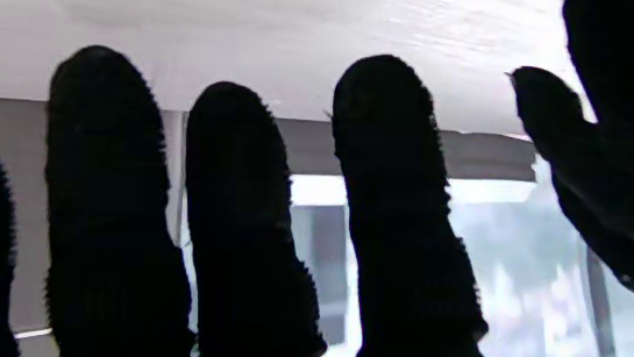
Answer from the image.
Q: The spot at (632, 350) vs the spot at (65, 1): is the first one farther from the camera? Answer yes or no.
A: Yes.
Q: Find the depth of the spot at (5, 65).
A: That's 311 mm.
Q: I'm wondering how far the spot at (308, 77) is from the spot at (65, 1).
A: Around 180 mm.
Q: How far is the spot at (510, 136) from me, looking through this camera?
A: That's 775 mm.
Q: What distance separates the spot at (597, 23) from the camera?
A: 165 mm.
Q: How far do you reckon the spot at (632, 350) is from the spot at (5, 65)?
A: Around 933 mm.
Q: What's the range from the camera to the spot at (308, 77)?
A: It's 377 mm away.
